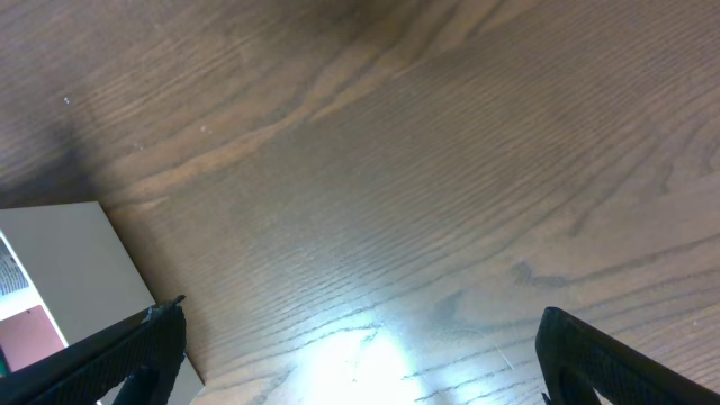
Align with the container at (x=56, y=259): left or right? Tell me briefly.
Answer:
Going by the photo, left.
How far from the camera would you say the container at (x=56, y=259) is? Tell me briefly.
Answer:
Somewhere near 25.1 cm.
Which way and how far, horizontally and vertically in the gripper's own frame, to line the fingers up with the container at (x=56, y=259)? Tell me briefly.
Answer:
Move the gripper 21.0 cm left and 7.0 cm down.
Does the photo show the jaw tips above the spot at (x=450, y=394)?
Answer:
Yes.
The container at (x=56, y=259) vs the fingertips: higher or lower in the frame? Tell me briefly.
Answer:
In the frame, the container at (x=56, y=259) appears higher than the fingertips.
